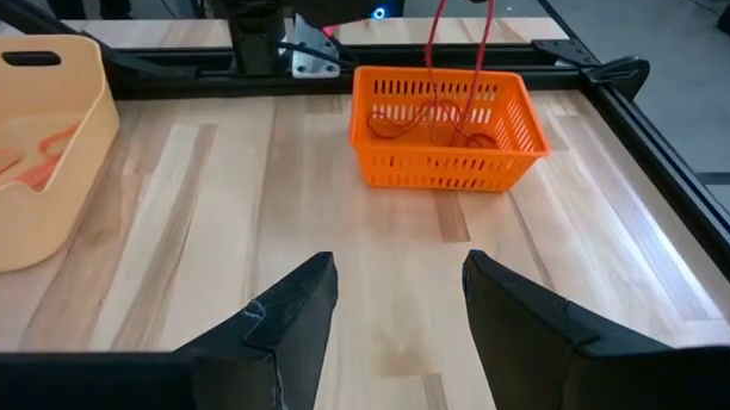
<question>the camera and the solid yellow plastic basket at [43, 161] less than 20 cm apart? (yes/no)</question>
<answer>no</answer>
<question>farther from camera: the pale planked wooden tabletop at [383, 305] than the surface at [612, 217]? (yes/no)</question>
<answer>no</answer>
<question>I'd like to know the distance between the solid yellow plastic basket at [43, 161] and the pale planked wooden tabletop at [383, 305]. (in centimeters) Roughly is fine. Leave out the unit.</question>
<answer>32</answer>
